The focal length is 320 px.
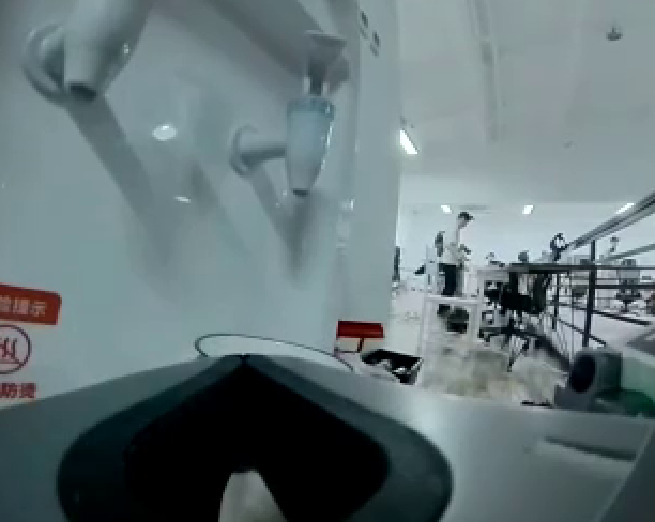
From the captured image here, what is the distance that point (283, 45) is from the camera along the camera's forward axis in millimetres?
192

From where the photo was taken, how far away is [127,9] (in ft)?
0.190

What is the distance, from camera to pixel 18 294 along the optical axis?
7.8 centimetres

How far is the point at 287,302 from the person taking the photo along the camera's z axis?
239 millimetres

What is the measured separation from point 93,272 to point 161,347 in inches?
2.02

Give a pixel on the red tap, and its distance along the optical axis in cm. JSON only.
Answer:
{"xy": [114, 7], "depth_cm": 5.5}

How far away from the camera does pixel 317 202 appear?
26.6 centimetres

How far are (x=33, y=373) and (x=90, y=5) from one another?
0.124 metres

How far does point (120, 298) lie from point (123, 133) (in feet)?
0.228

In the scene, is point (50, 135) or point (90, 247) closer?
point (50, 135)

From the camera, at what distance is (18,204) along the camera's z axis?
75 mm

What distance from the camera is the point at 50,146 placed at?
0.266 ft

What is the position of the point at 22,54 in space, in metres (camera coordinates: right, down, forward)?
(-0.100, -0.068, 0.063)

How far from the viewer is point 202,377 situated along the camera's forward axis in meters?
0.093

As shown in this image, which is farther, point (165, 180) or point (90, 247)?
point (165, 180)

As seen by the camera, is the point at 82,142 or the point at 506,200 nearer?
the point at 82,142

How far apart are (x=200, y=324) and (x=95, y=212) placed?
0.081 metres

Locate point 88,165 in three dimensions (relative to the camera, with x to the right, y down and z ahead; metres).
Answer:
(-0.089, -0.034, 0.096)
